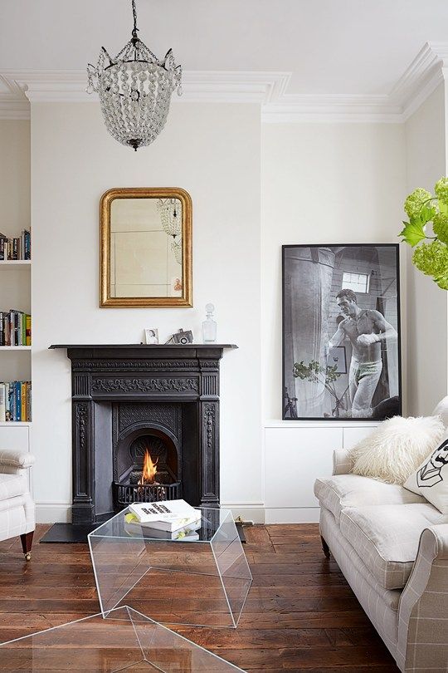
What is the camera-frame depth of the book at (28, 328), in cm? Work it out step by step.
Opposite edges: (27, 314), (28, 346)
Physical size across the view ≈ 22.6 cm
Size in the image = √((28 − 27)² + (346 − 314)²) = 32 px
Focal length ≈ 630 px
Distance from the camera = focal length × physical size / size in the image = 630 × 22.6 / 32 = 444.9 cm
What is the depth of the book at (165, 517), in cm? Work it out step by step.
Opposite edges: (133, 519), (201, 513)
Physical size across the view ≈ 32.3 cm
Size in the image = √((201 − 133)² + (519 − 513)²) = 68 px
Distance from the camera = focal length × physical size / size in the image = 630 × 32.3 / 68 = 299.2 cm
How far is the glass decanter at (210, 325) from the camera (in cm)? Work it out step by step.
Opposite edges: (209, 303), (209, 343)
Physical size across the view ≈ 27.2 cm
Size in the image = 343 − 303 = 40 px
Distance from the camera = focal length × physical size / size in the image = 630 × 27.2 / 40 = 428.4 cm
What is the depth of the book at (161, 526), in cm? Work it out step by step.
Opposite edges: (126, 527), (201, 526)
Physical size across the view ≈ 34.2 cm
Size in the image = √((201 − 126)² + (527 − 526)²) = 75 px
Distance from the camera = focal length × physical size / size in the image = 630 × 34.2 / 75 = 287.3 cm
